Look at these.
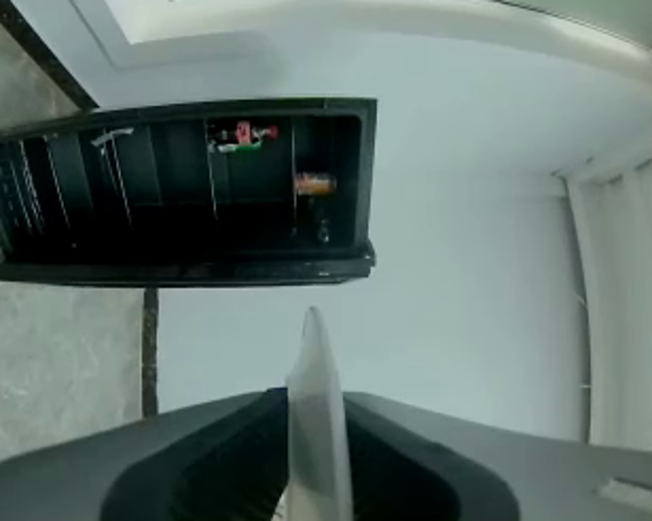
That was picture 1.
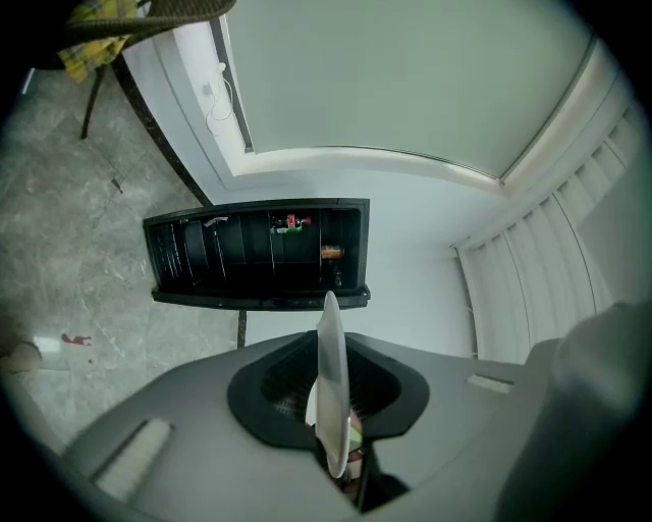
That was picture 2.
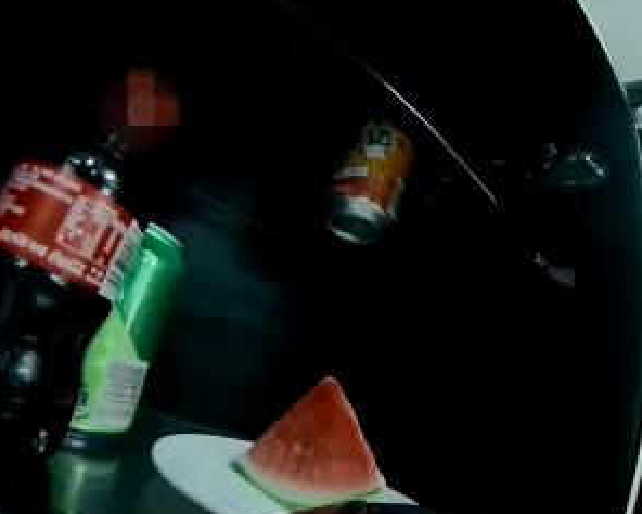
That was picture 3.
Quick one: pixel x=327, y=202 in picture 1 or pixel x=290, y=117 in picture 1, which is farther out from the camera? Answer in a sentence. My answer is pixel x=327, y=202 in picture 1.
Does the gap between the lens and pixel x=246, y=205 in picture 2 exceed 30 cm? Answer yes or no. Yes
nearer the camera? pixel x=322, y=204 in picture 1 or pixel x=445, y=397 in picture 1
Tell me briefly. Pixel x=322, y=204 in picture 1, it seems.
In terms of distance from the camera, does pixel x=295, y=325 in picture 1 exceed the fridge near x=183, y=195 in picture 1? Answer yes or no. Yes
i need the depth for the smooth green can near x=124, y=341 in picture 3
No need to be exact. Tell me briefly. About 15 cm.
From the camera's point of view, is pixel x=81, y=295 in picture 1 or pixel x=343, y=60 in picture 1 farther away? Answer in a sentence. Pixel x=81, y=295 in picture 1 is the farther one.
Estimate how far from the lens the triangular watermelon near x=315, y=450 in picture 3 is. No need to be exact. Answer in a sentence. It's about 14 cm away.
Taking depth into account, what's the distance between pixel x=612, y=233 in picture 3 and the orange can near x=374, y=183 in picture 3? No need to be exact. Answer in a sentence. It's about 18 cm.
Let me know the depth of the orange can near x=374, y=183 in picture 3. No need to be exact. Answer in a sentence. The camera is 26 cm from the orange can near x=374, y=183 in picture 3.
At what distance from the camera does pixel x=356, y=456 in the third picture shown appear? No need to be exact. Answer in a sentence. Its depth is about 14 cm.
